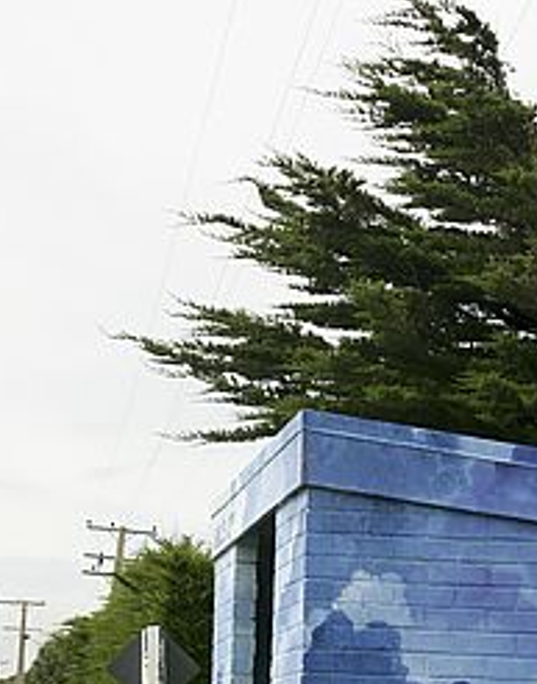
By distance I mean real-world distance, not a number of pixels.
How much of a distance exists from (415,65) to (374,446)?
696cm

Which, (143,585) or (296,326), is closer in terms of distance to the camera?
(296,326)

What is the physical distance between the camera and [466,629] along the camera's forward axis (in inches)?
387

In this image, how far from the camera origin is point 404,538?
9.85 meters

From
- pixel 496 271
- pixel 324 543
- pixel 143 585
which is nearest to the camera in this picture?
pixel 324 543

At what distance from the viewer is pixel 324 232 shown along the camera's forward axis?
1643 cm

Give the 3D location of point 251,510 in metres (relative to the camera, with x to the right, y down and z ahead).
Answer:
(-0.10, 0.97, 11.71)

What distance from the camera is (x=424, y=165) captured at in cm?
1650

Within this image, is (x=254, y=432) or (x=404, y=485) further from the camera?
(x=254, y=432)

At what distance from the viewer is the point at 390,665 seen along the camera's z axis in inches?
383

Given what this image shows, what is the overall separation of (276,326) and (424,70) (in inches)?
94.3

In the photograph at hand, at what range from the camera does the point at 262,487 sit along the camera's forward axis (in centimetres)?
1122

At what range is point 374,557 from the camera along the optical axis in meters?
9.80

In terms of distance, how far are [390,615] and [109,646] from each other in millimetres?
14978

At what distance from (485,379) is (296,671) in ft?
16.7

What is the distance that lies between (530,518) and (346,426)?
39.6 inches

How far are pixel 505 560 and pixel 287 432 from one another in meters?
1.27

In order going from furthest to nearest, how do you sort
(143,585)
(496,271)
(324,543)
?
1. (143,585)
2. (496,271)
3. (324,543)

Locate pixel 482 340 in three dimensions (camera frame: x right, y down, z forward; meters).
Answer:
(1.68, -0.01, 16.03)

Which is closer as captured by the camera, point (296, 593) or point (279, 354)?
point (296, 593)

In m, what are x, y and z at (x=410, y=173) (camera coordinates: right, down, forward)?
(1.13, -1.34, 16.36)

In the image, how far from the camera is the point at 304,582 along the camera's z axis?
31.9 ft

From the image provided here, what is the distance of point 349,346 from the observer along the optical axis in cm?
1617
